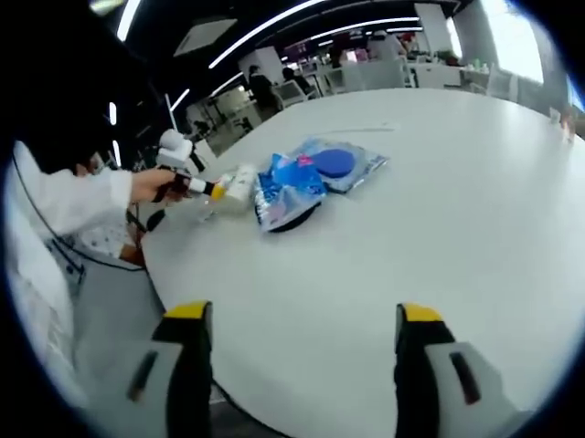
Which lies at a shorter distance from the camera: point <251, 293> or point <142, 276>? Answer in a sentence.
Of point <251, 293> and point <142, 276>, the camera is closer to point <251, 293>.

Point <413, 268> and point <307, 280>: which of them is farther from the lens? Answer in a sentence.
Of point <413, 268> and point <307, 280>, the more distant from the viewpoint is point <307, 280>.

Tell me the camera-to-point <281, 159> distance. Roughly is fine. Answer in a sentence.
The estimated depth of point <281, 159> from the camera is 33 cm.

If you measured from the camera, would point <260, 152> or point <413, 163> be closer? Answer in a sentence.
The nearer to the camera, of point <260, 152> and point <413, 163>, is point <413, 163>.

